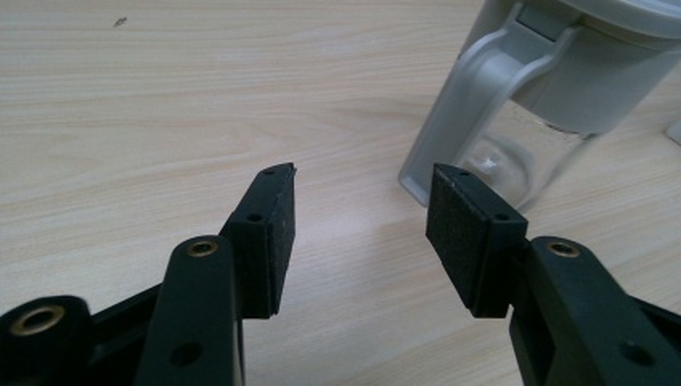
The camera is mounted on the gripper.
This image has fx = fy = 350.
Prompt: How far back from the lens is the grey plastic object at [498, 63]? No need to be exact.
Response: 13 centimetres.

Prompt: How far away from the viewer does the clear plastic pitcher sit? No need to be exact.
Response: Depth: 13 centimetres.

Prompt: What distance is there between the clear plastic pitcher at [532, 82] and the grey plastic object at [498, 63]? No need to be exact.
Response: Looks like 2 centimetres.

